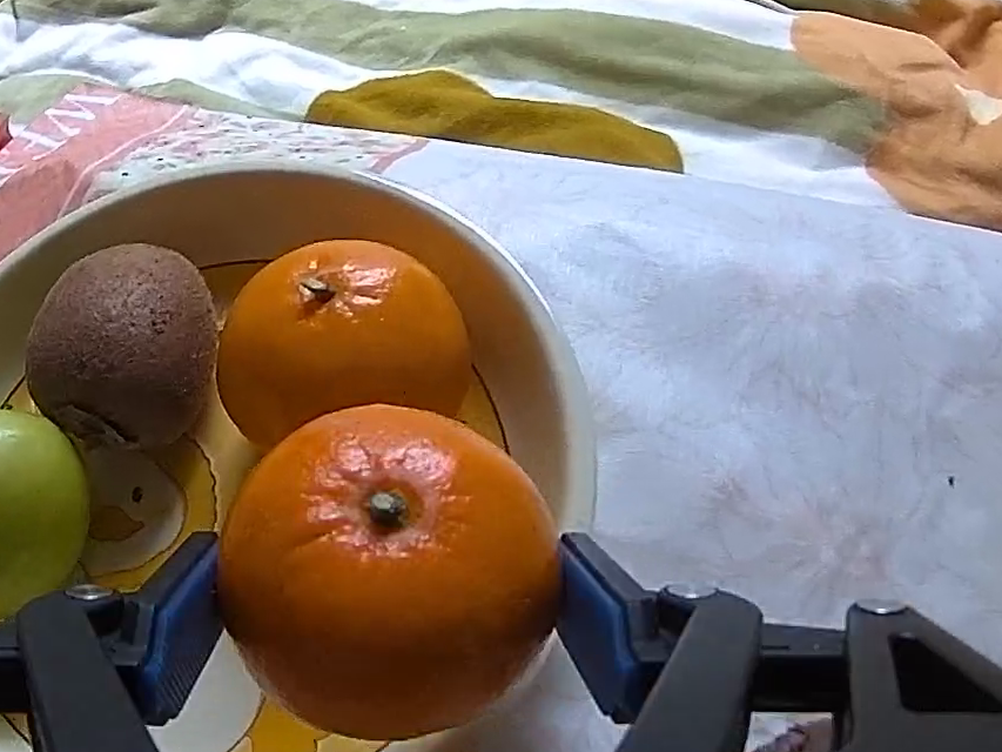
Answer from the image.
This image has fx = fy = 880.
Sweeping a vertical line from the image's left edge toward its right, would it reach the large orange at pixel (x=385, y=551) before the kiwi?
no

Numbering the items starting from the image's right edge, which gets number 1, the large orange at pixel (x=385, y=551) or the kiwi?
the large orange

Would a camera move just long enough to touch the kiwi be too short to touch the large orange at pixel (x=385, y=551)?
no

